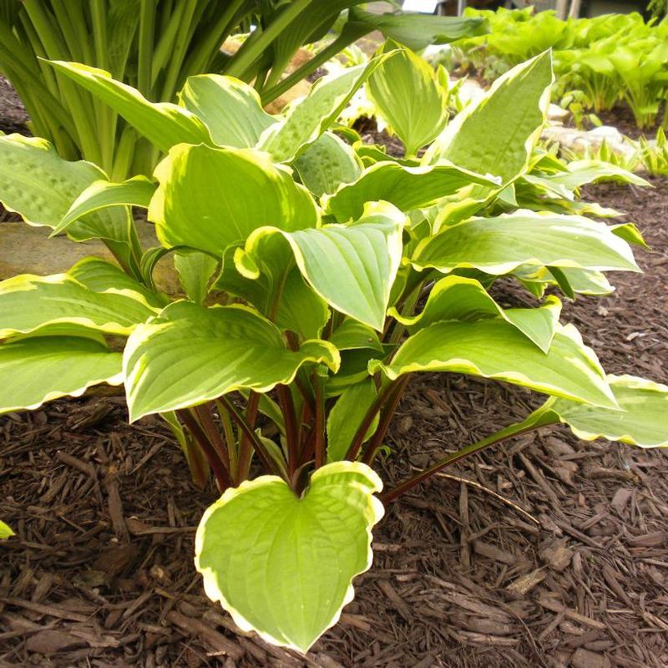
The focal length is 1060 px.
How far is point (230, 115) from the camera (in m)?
0.919
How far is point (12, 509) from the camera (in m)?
0.922
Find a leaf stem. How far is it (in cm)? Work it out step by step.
Location: (467, 452)
Edge pixels: (380, 498), (549, 414)
Size in pixels = sqrt((549 - 380)**2 + (498 - 414)**2) = 189 px
Actual size ~ 15.7 cm
Distance = focal length * actual size / size in pixels = 1060 * 15.7 / 189 = 88.1 cm
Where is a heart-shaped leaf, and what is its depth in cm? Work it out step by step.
Location: (290, 550)
Edge pixels: (223, 605), (378, 478)
Size in pixels = sqrt((378 - 223)**2 + (605 - 478)**2) = 200 px
Actual size ~ 13.8 cm
Distance = focal length * actual size / size in pixels = 1060 * 13.8 / 200 = 73.1 cm
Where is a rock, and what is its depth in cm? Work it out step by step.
Location: (589, 139)
Edge pixels: (543, 133), (635, 149)
Size in pixels = sqrt((635 - 543)**2 + (149 - 133)**2) = 93 px
Actual size ~ 20.2 cm
Distance = focal length * actual size / size in pixels = 1060 * 20.2 / 93 = 230.2 cm
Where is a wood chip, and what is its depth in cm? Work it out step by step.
Location: (206, 635)
Edge pixels: (168, 613), (242, 655)
Size in pixels = sqrt((242 - 168)**2 + (655 - 613)**2) = 85 px
Actual size ~ 6.6 cm
Distance = focal length * actual size / size in pixels = 1060 * 6.6 / 85 = 82.3 cm
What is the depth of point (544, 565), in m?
0.924
